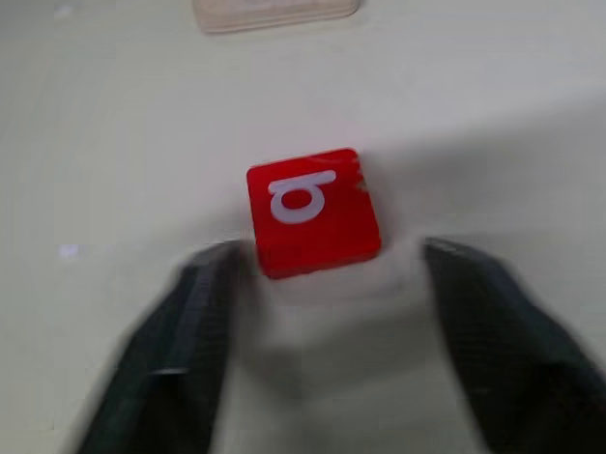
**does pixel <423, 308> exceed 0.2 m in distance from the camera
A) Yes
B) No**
B)

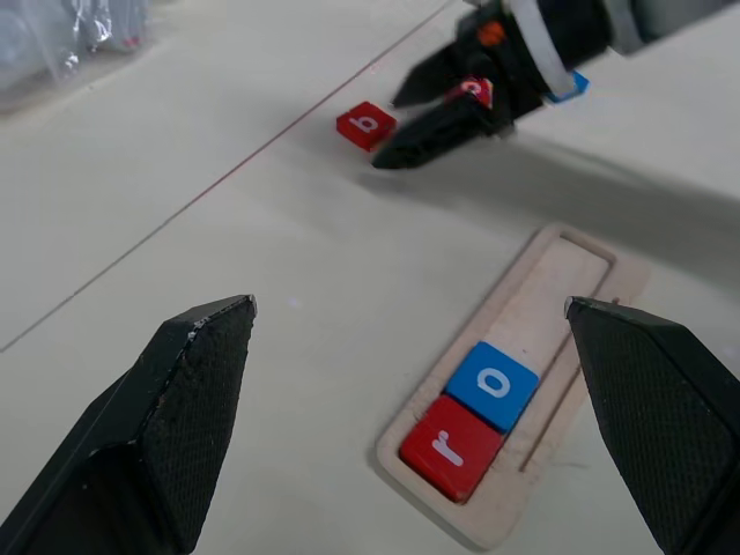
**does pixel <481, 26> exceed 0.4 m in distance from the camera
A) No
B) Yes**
A)

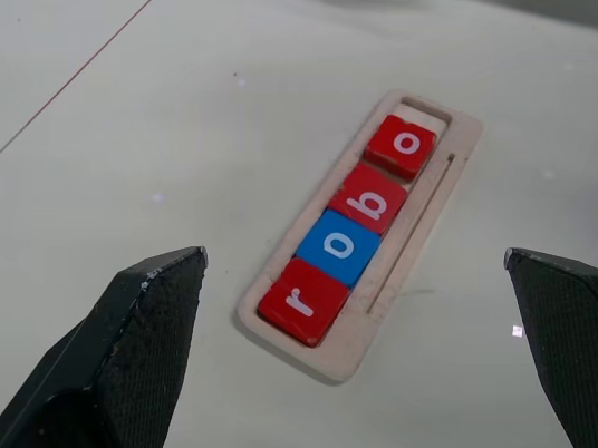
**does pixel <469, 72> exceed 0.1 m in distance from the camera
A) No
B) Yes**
B)

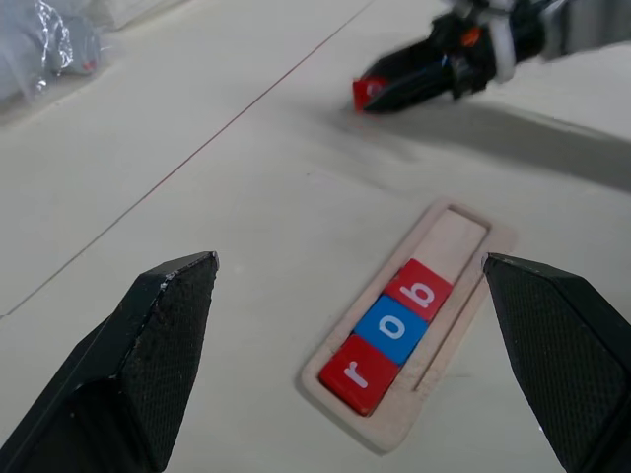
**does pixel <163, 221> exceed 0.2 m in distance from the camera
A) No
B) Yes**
B)

